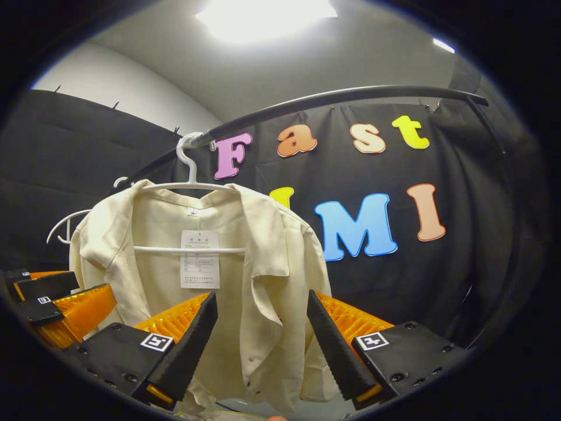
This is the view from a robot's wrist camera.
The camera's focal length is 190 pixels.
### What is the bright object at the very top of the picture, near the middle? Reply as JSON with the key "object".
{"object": "ceiling light"}

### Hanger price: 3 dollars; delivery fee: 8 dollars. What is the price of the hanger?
3 dollars

### What's the camera's distance to the rail located at (331, 99) (centimetres)? Just the number.
16.6

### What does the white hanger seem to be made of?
It seems to be made of plastic.

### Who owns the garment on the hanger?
The photo can't tell me who owns it.

### Of the point at (181, 96) and the point at (344, 149), is the latter farther from the camera?
No

### Is the gap between the camera and the point at (392, 126) smaller than 200 centimetres?
Yes

